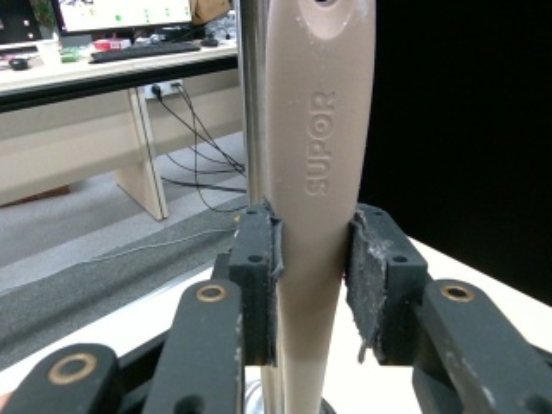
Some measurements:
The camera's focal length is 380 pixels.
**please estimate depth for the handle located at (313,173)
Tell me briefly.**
It's about 92 millimeters away.

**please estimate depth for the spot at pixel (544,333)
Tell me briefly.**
It's about 449 millimeters away.

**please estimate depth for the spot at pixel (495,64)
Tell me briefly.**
It's about 592 millimeters away.

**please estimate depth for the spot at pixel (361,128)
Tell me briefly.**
It's about 89 millimeters away.

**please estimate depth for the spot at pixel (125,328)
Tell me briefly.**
It's about 481 millimeters away.

